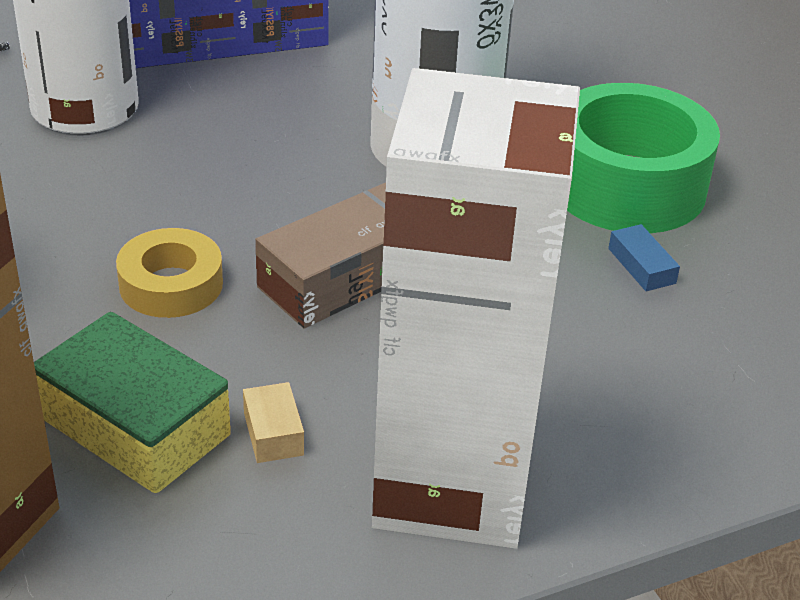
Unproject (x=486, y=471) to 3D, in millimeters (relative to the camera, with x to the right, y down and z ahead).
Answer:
(40, 79, 632)

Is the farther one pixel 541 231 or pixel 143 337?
pixel 143 337

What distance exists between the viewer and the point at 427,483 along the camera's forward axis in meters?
0.64

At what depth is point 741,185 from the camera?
2.994 ft

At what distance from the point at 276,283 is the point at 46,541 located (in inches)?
8.13

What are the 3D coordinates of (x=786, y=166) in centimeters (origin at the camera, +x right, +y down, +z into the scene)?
(26.4, -9.1, 93.2)

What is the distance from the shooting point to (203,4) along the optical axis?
98.1 cm

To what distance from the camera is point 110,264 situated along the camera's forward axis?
82.0cm

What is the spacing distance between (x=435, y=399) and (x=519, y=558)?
4.11 inches

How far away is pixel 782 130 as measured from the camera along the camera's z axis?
968mm

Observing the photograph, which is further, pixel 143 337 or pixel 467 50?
pixel 467 50

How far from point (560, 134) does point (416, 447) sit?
0.550 feet

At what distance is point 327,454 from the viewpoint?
70.7cm

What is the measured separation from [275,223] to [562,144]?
34.9cm

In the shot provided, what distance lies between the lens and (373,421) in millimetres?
727

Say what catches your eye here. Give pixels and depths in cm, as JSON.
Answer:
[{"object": "box", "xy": [467, 299], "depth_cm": 56.9}]

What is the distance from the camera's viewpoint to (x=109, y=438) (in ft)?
2.23

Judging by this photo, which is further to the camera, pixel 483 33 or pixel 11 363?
pixel 483 33
